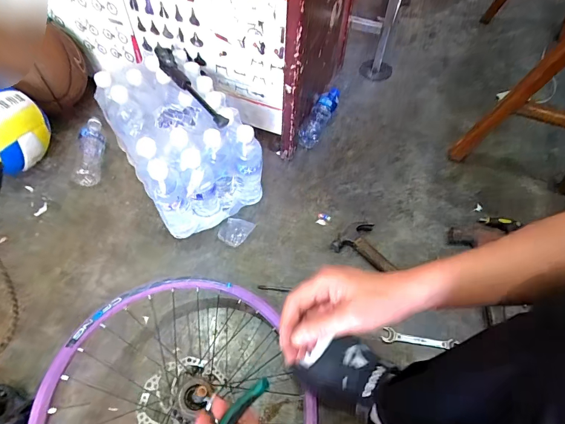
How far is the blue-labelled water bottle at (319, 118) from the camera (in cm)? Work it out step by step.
Edge pixels: (336, 87), (302, 147)
Real size across the view: about 19.7 cm
Size in the image = sqrt((336 - 302)^2 + (147 - 87)^2) = 69 px
Focal length: about 350 px
Distance from the camera = focal length * real size / size in the image = 350 * 19.7 / 69 = 99.9 cm
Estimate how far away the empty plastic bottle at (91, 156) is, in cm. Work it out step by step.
Edge pixels: (95, 117), (86, 186)
Real size across the view: about 17.9 cm
Size in the image = sqrt((95 - 86)^2 + (186 - 117)^2) = 70 px
Distance from the camera = focal length * real size / size in the image = 350 * 17.9 / 70 = 89.5 cm
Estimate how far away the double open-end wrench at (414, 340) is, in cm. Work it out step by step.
Edge pixels: (382, 329), (458, 343)
Real size across the view: about 15.1 cm
Size in the image = sqrt((458 - 382)^2 + (343 - 329)^2) = 77 px
Distance from the camera = focal length * real size / size in the image = 350 * 15.1 / 77 = 68.6 cm
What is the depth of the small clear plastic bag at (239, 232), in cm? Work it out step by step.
Edge pixels: (244, 219), (225, 243)
Real size across the view: about 7.1 cm
Size in the image = sqrt((244 - 225)^2 + (243 - 219)^2) = 31 px
Distance from the camera = focal length * real size / size in the image = 350 * 7.1 / 31 = 80.2 cm
